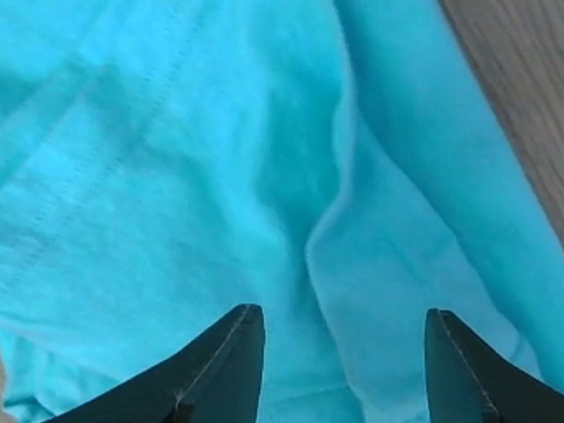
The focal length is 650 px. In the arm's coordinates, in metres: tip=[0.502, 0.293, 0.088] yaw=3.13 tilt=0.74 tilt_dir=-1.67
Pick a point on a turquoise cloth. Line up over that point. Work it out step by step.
Turquoise cloth: pixel (145, 90)
Where the gripper would land: (331, 292)
Error right in the picture ≈ -0.053 m
Error up in the picture ≈ 0.056 m
Picture right, in the arm's axes = (cos(yaw), sin(yaw)) = (cos(3.13), sin(3.13)) = (-1.000, 0.012)
Picture up, in the arm's axes = (-sin(yaw), cos(yaw)) = (-0.012, -1.000)
Move = error right · picture right + error up · picture up = -0.053 · (-1.000, 0.012) + 0.056 · (-0.012, -1.000) = (0.052, -0.057) m
Goal = tip + move = (0.502, 0.293) + (0.052, -0.057) = (0.554, 0.236) m
Length of the move = √(0.052² + (-0.057)²) = 0.077 m
Lined up before the move (within 0.02 m)? 0.077 ≥ 0.02, so no
